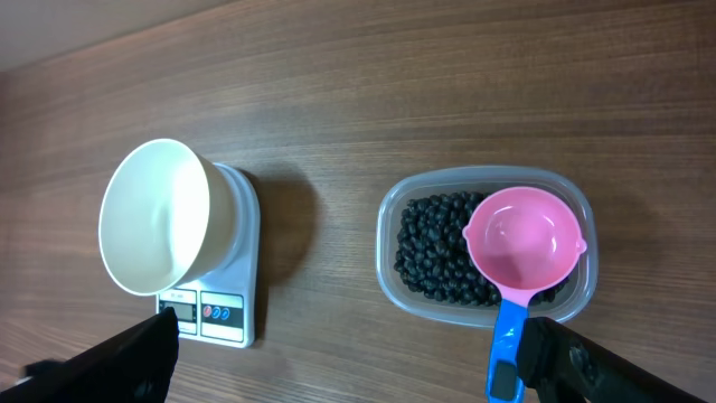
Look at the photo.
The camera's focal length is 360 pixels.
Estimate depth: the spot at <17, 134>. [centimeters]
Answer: It's roughly 71.6 cm from the lens.
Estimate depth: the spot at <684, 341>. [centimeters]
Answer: It's roughly 27.7 cm from the lens.
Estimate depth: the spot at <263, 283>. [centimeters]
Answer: It's roughly 43.5 cm from the lens.
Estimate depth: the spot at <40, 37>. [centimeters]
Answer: It's roughly 65.1 cm from the lens.
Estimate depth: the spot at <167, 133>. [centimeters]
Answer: It's roughly 54.3 cm from the lens.
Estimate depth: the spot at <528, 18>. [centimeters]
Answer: It's roughly 36.1 cm from the lens.
